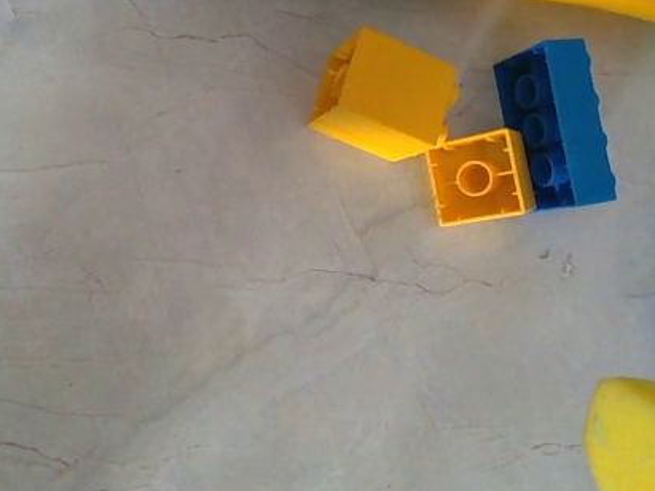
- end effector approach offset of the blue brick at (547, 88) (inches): 6.4
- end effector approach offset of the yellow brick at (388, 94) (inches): 5.4
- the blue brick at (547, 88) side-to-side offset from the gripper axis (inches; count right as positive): 4.3
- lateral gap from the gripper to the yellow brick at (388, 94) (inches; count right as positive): 1.6
